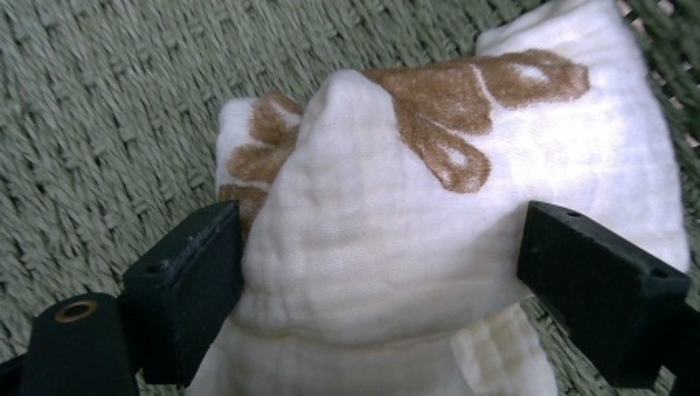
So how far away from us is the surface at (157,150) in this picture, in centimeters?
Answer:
12.8
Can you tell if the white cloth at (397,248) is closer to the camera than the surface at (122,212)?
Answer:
Yes.
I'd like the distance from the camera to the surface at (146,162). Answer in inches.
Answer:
5.0
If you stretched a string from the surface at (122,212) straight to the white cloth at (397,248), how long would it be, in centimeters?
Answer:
9.7
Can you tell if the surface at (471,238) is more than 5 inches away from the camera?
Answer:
No.
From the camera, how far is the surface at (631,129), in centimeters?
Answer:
10.4
